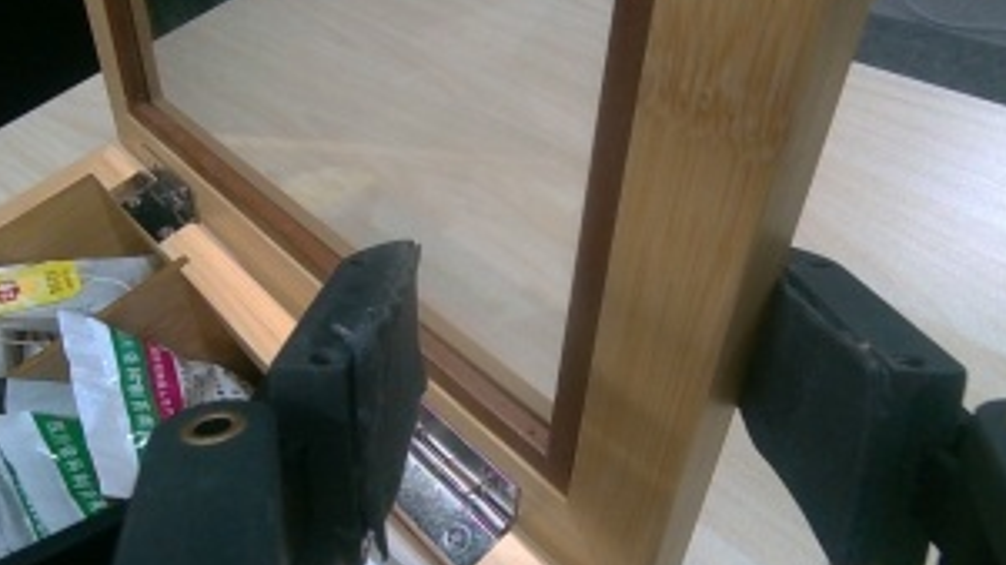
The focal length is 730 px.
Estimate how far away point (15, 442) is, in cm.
16.8
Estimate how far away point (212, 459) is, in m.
0.062
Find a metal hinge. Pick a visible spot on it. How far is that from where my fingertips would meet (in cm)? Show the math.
Where the fingertips would meet: at (570, 286), depth ≈ 11.2 cm
Metal hinge: at (459, 499), depth ≈ 14.2 cm
Ahead = object depth - fingertip depth = 14.2 - 11.2 = 3.0 cm
Right of the fingertips ≈ -1.9 cm
Down from the fingertips ≈ 4.4 cm
Distance = √(ahead² + right² + down²) = √(3.0² + (-1.9)² + 4.4²) = 5.7 cm
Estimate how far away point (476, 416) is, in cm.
13.6
